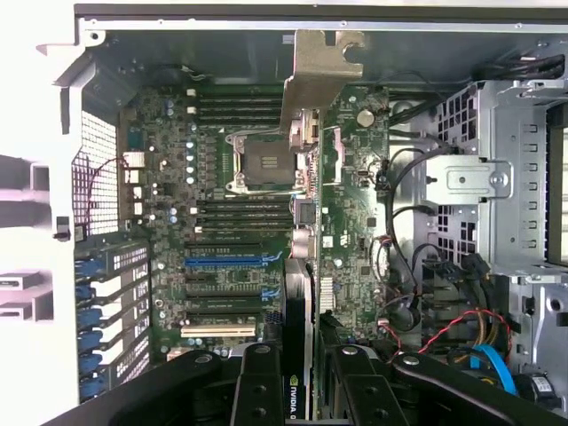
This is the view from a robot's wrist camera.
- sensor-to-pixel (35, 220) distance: 422 millimetres
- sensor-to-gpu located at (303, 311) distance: 132 millimetres
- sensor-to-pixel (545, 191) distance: 343 millimetres
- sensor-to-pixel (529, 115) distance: 338 millimetres
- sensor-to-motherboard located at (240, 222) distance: 412 millimetres
